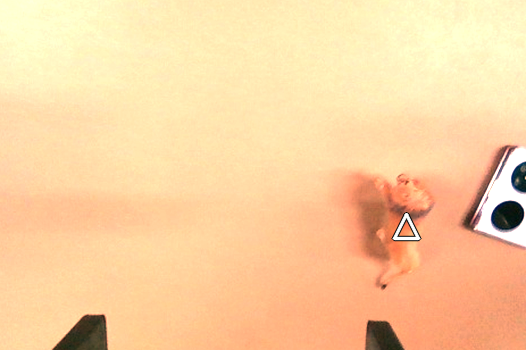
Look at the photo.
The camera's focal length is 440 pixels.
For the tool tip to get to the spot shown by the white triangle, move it 124 mm right, 7 mm up and 194 mm forward.
